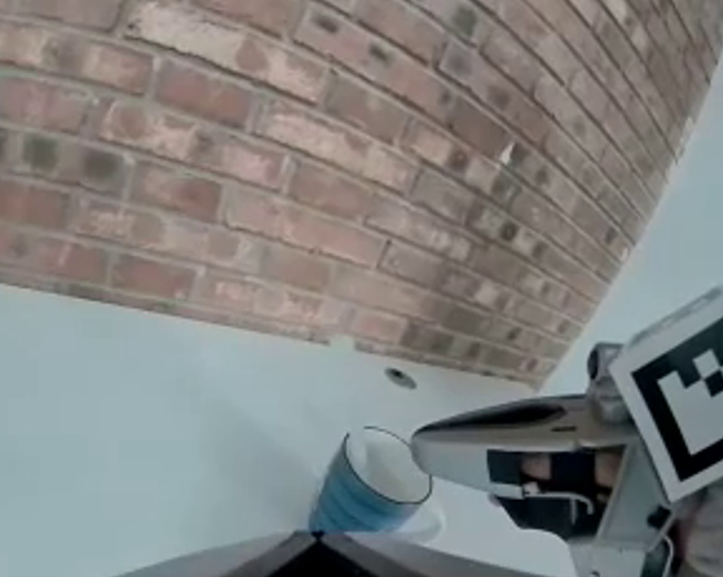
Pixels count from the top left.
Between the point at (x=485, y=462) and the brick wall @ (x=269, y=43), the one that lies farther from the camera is the brick wall @ (x=269, y=43).
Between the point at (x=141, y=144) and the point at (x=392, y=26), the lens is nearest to the point at (x=141, y=144).
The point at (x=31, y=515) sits 170 mm from the camera.
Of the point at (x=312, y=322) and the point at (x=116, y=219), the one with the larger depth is the point at (x=312, y=322).
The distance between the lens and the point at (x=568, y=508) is 165 mm.
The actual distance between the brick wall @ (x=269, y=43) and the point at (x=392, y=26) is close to 154 mm.
